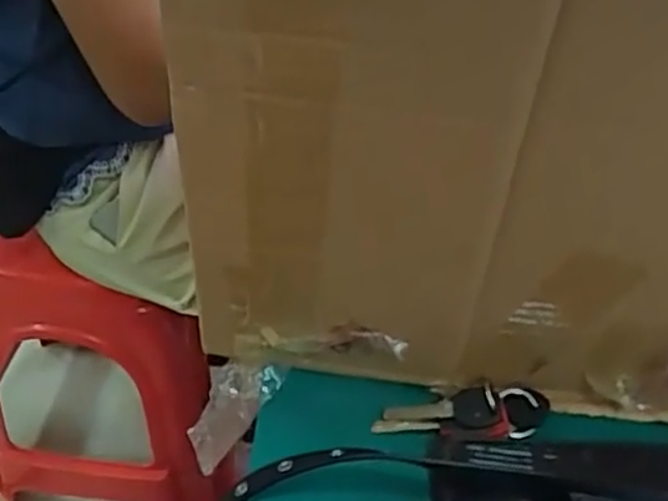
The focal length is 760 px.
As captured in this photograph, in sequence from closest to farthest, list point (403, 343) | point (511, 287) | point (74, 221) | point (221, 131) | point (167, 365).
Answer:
point (221, 131) < point (511, 287) < point (403, 343) < point (74, 221) < point (167, 365)

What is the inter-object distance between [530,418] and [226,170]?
245 mm

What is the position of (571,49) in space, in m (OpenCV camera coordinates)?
(0.095, -0.081, 0.310)

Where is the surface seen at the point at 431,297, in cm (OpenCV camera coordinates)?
(5.5, 2.6, 43.2)

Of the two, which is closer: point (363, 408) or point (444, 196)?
point (444, 196)

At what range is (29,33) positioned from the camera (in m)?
0.62

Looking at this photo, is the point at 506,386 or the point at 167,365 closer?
the point at 506,386

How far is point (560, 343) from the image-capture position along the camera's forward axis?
45.8 cm

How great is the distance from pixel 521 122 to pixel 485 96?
20 mm

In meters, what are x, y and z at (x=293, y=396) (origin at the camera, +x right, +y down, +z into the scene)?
(-0.026, 0.095, 0.491)

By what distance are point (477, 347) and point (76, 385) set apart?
101.7 centimetres

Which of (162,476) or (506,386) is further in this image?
(162,476)

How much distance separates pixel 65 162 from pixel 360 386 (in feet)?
1.35

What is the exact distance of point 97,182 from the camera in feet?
2.44

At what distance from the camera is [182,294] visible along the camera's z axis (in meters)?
0.82

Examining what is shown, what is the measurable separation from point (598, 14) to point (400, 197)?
12.2cm

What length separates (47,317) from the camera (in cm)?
89.3

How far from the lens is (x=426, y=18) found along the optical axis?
1.049ft

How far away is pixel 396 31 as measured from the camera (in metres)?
0.33

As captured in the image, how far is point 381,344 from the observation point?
1.528ft

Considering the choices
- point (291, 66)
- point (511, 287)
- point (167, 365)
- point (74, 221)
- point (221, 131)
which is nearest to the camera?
point (291, 66)

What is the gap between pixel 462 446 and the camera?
453 millimetres

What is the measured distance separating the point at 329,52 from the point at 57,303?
2.168 ft
